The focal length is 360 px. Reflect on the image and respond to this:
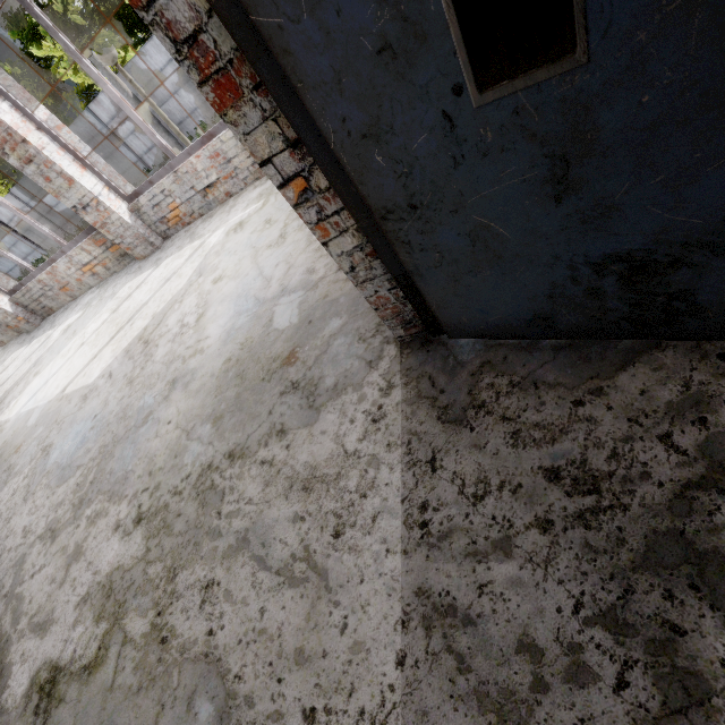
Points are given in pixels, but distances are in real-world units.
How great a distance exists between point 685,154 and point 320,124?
3.18 ft

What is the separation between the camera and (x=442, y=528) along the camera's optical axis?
147 cm

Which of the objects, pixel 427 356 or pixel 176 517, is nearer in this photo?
pixel 427 356

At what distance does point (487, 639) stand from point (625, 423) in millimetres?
900

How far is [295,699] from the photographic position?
4.66ft

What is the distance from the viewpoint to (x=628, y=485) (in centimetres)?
123

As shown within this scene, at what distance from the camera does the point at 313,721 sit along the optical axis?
1352mm

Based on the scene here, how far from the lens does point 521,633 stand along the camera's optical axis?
46.3 inches

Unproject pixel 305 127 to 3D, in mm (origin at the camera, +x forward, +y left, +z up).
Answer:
(1175, 185, 762)

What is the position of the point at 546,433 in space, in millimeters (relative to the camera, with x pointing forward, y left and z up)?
(1453, -738, -284)

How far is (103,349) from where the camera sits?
4.93m

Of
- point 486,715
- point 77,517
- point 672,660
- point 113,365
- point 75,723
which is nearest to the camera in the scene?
point 672,660

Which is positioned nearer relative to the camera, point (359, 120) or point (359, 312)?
point (359, 120)

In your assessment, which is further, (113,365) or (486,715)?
(113,365)

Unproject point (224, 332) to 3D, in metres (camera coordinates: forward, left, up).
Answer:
(3.35, 1.27, 0.28)

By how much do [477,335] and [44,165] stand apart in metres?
6.56

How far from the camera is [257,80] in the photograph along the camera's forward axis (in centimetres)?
110

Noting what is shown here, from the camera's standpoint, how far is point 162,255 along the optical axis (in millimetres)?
5883

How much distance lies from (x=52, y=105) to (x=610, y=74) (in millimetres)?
38363

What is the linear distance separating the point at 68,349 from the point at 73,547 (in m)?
4.30

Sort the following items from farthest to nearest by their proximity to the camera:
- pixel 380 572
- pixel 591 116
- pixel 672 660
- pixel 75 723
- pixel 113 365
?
pixel 113 365 > pixel 75 723 > pixel 380 572 > pixel 672 660 > pixel 591 116

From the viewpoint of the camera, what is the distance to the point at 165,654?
1.84 metres

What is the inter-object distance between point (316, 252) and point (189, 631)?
2.78 m
